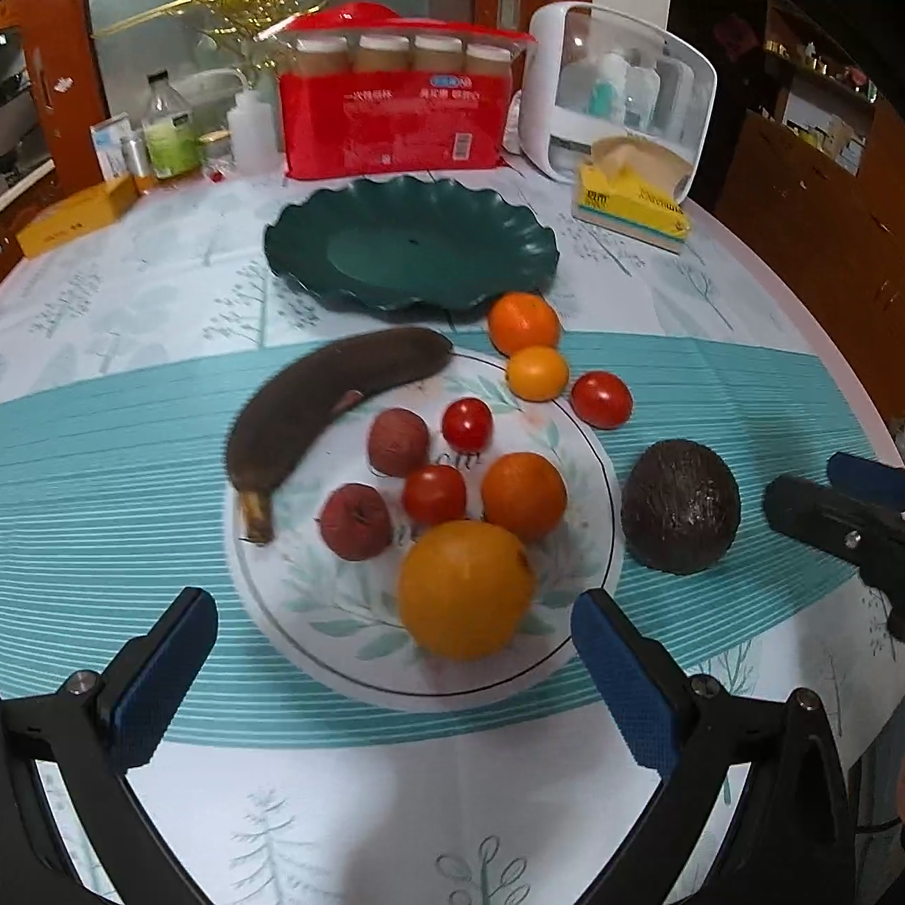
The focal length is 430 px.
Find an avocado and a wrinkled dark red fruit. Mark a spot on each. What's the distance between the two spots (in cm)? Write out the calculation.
Avocado: at (679, 516), depth ≈ 14.7 cm
Wrinkled dark red fruit: at (355, 523), depth ≈ 17.2 cm
Offset in the image plane ≈ 13.4 cm
Depth offset = 17.2 - 14.7 = 2.5 cm
Total distance = √(offset in the image plane² + depth offset²) = √(13.4² + 2.5²) = 13.6 cm
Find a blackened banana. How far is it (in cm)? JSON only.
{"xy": [273, 431], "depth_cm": 19.6}
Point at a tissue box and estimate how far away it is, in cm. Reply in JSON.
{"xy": [92, 209], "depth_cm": 39.5}
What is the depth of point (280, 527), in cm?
19.7
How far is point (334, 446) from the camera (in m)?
0.22
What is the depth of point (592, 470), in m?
0.21
